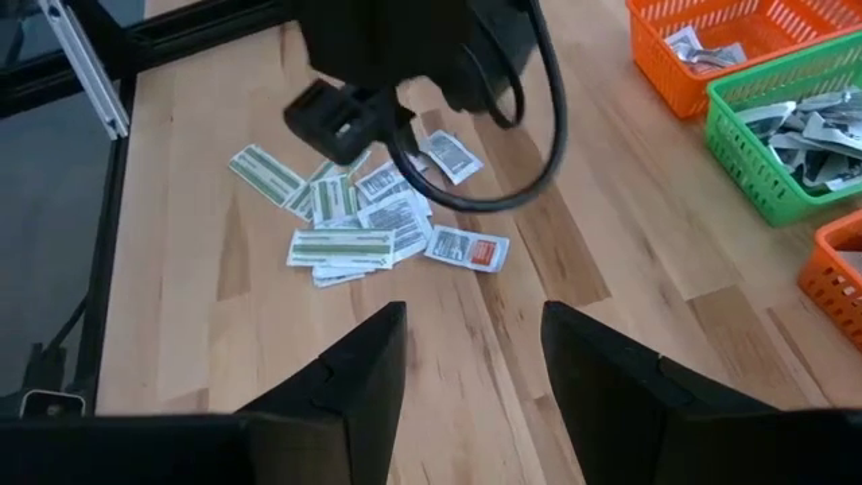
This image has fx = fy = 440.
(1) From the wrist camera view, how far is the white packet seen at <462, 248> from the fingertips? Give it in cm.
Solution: around 23.9 centimetres
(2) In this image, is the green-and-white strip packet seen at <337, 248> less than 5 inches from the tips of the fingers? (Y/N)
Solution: N
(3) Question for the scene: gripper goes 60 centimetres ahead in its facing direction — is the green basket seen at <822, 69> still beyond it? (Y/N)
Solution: N
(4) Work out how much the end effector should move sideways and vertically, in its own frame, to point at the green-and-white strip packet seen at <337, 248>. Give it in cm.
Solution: left 9.5 centimetres / down 7.6 centimetres
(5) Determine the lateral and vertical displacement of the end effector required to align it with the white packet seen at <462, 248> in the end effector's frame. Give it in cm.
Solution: right 0.8 centimetres / down 7.1 centimetres
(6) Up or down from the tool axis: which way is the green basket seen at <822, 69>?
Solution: up
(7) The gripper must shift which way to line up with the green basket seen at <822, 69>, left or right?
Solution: right
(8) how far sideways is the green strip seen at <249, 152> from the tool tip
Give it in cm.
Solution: left 20.2 centimetres
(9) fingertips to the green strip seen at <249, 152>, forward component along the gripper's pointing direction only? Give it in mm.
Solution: around 346 millimetres
